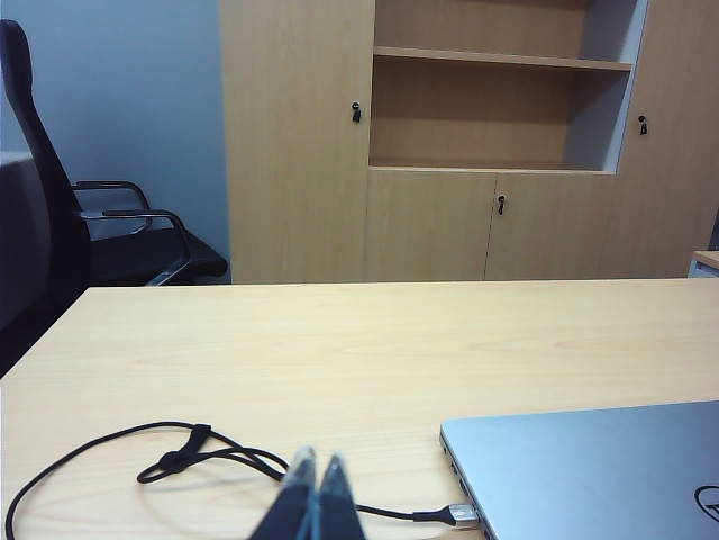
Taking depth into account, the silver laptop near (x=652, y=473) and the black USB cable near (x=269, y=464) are 0.274 m apart.
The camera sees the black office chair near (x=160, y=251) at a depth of 1.999 m.
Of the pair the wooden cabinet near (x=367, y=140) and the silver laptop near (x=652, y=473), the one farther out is the wooden cabinet.
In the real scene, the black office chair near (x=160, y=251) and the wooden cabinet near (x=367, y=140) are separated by 0.916 m, point to point.
